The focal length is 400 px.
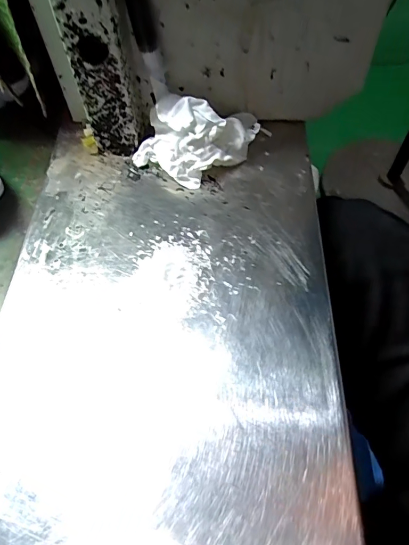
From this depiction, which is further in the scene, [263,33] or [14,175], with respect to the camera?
[14,175]

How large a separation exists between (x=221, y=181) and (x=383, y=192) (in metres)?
0.957

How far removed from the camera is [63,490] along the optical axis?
23.0 centimetres

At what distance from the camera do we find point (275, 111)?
0.370m

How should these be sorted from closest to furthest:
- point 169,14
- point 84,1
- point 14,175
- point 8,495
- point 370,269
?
point 8,495
point 84,1
point 169,14
point 370,269
point 14,175

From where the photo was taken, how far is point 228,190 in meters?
0.338

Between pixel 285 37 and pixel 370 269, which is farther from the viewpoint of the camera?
pixel 370 269

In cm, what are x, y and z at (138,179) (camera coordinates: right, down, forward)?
(-5.7, -8.0, 34.8)

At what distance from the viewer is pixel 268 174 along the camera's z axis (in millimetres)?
345

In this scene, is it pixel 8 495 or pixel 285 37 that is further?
pixel 285 37

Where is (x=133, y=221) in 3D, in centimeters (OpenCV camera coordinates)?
(-5.7, -4.1, 32.6)

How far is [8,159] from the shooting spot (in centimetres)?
40.1

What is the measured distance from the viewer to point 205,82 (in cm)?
34.5

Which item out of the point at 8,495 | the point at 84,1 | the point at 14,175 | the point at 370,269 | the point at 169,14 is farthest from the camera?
the point at 14,175

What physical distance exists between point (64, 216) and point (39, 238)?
0.089ft

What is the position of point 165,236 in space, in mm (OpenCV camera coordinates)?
(-30, -29, 318)

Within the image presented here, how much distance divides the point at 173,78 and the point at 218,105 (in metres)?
0.046

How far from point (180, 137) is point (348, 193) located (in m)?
0.927

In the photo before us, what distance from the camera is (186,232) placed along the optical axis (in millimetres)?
319

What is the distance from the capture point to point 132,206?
1.092ft

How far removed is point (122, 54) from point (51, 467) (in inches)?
11.05

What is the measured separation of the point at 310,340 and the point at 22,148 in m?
0.336

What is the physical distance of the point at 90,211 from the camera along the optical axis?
33.4 centimetres
